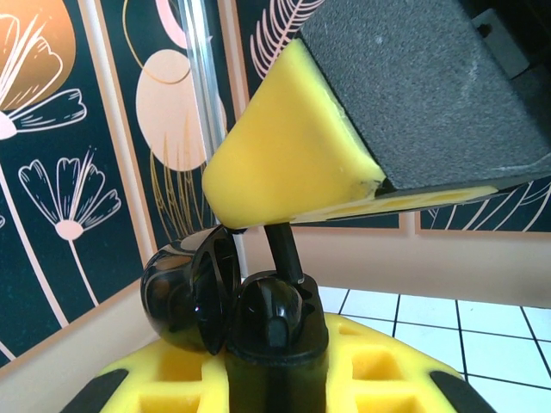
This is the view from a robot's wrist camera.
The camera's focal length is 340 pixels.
In this photo, of the black case at (182,298) and point (77,346), the one closer to the camera is the black case at (182,298).
Point (405,305) is more remote from the camera than point (307,52) by 56.7 cm.
Taking depth into account, point (436,103) and the black case at (182,298) are 5.9 cm apart.
Between point (297,136) and point (490,322), the one that comes first in depth is point (297,136).
Given point (436,103) and point (137,122), the farther one from the lens is point (137,122).
